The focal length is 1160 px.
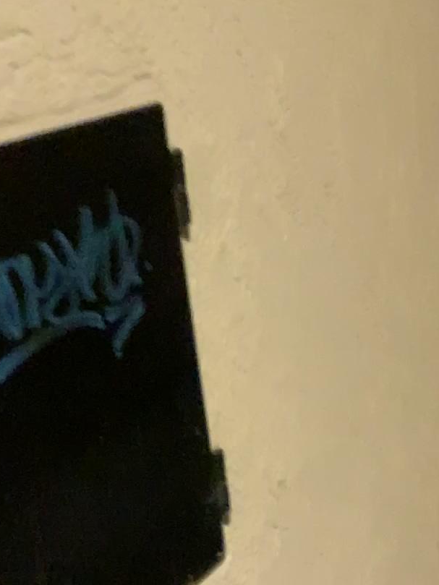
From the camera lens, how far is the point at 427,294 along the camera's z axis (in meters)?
1.82

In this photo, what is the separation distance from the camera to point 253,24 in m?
1.35

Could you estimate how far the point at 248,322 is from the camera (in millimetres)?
1352

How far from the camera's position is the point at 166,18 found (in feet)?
3.91

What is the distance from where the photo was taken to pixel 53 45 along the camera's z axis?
1.04 m

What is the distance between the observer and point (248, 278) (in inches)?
53.1

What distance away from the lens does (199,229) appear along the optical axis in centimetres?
125

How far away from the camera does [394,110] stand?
1.71m

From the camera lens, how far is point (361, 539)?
5.25 ft
